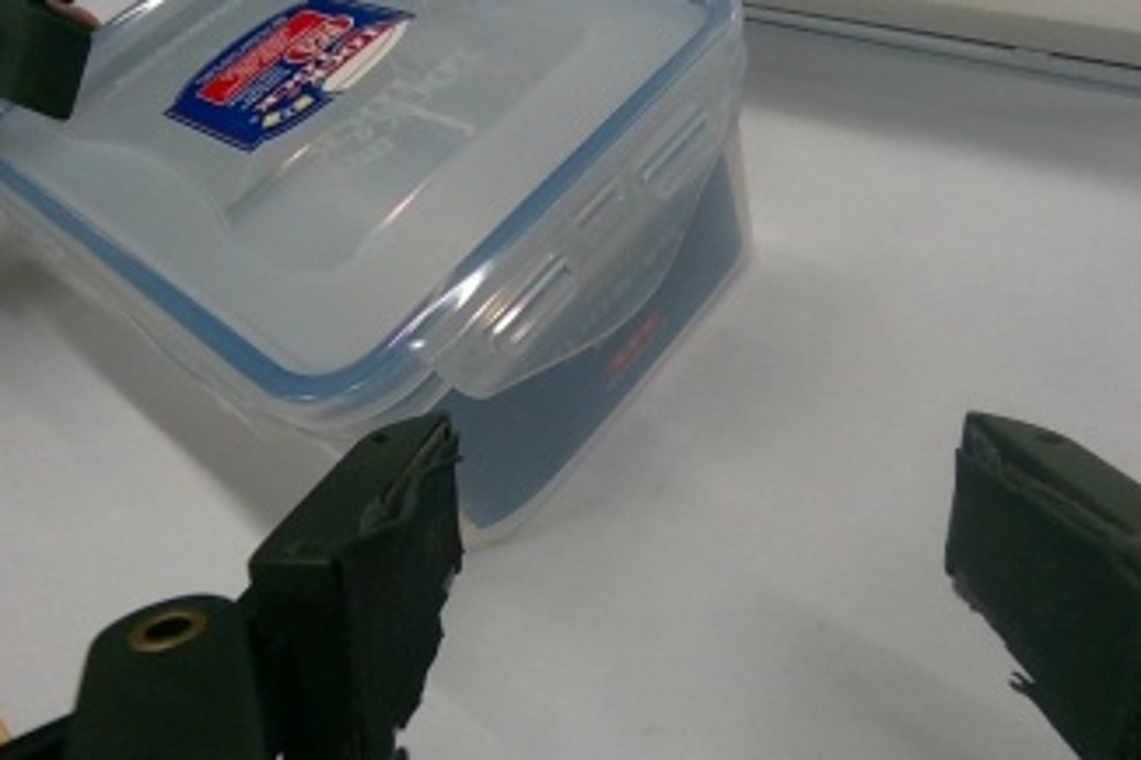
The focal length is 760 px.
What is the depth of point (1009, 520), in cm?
8.4
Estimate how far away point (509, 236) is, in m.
0.130
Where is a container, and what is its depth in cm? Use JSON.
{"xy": [397, 201], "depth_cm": 14.2}
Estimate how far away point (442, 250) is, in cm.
13.3
